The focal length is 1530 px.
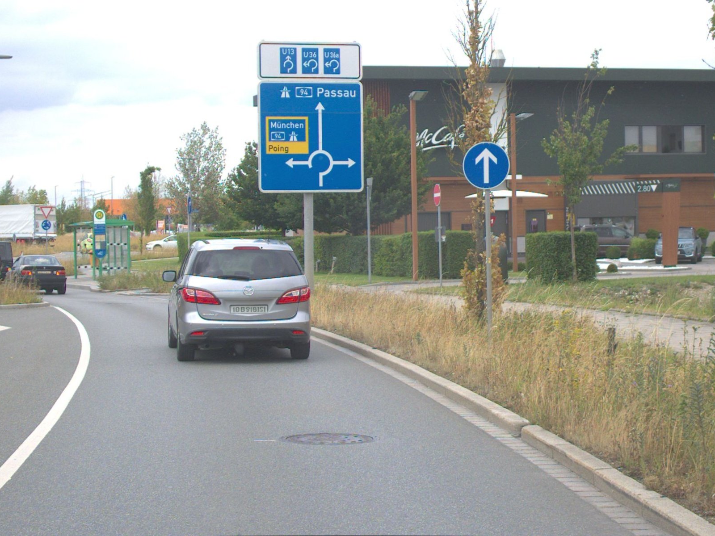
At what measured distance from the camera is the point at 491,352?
16.8 meters

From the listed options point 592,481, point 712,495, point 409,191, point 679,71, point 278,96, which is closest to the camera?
point 712,495

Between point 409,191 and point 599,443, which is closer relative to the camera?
point 599,443

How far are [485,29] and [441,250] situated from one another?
2883cm

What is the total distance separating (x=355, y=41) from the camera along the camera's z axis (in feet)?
119

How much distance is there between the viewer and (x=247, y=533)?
8.14 meters

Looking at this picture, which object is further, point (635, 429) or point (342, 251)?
point (342, 251)

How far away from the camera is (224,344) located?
1922 cm

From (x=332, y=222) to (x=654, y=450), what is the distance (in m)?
48.3

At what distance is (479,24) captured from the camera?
2051cm

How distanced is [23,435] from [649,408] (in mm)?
4958

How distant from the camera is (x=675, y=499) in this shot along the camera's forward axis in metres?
8.52

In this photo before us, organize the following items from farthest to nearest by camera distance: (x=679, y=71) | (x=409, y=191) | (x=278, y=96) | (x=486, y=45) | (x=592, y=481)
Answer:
(x=679, y=71) > (x=409, y=191) > (x=278, y=96) > (x=486, y=45) > (x=592, y=481)

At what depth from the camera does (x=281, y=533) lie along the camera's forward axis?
804 cm

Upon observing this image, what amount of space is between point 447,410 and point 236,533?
6165 millimetres

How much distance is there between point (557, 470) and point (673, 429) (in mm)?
1082

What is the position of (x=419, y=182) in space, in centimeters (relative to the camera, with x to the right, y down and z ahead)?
(230, -316, 5651)

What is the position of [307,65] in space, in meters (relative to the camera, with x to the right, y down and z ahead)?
(-1.18, -4.71, 35.89)

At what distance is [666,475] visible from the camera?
9220 mm

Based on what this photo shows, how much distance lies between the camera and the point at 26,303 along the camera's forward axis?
124ft

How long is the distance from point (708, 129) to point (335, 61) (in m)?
47.9

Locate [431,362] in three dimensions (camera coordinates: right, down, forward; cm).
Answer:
(87, 111, 1805)
